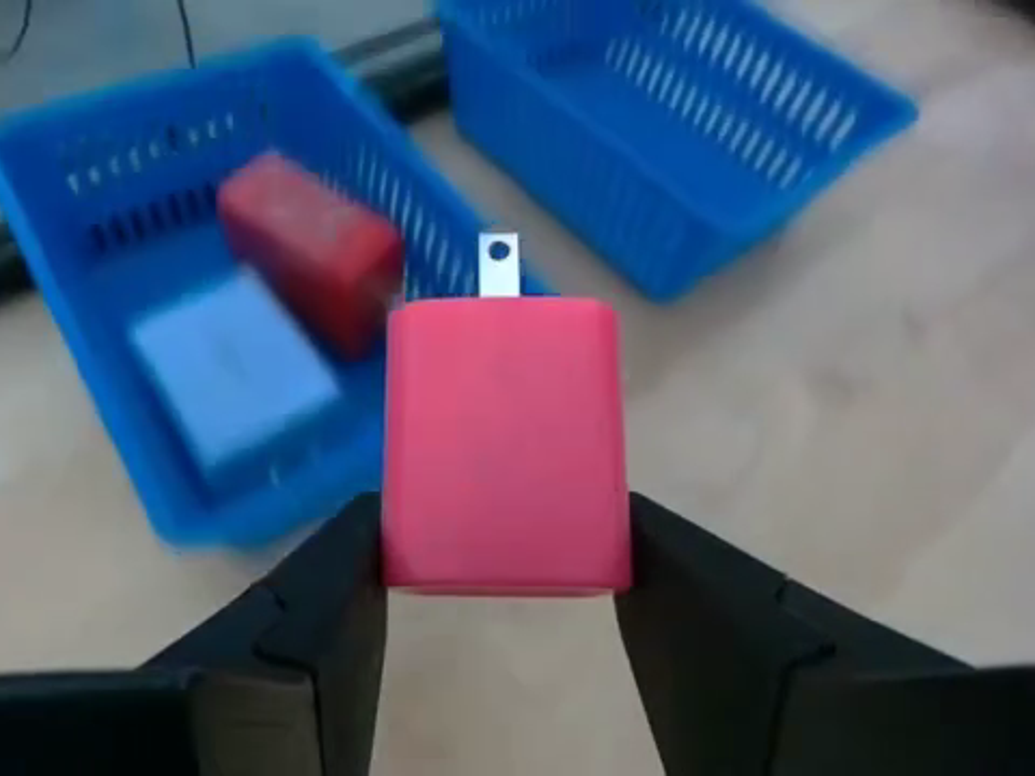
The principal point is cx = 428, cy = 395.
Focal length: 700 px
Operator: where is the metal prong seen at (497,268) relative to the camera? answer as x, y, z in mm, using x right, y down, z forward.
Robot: 10, -19, 105
